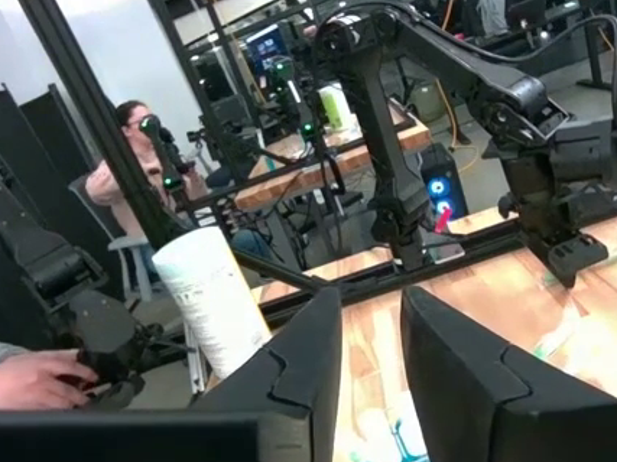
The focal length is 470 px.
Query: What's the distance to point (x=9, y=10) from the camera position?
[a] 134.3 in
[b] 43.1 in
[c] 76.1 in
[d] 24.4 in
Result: a
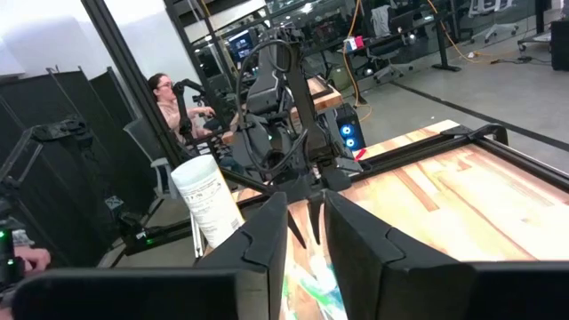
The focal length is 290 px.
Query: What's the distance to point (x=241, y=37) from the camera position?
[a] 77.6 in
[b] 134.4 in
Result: b
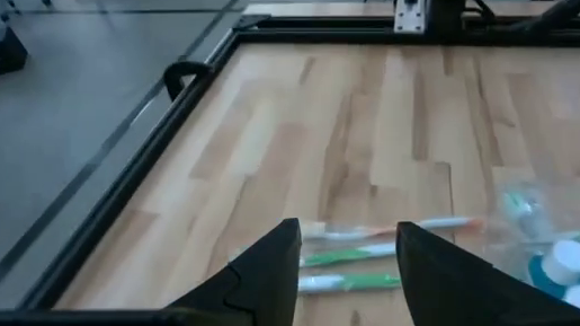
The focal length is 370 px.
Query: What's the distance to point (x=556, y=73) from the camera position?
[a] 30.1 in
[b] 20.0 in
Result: b
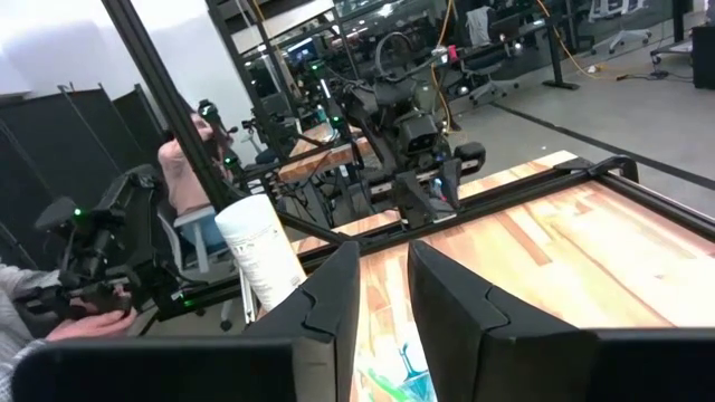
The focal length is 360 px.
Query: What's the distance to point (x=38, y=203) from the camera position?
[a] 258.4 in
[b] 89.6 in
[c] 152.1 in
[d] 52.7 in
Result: b
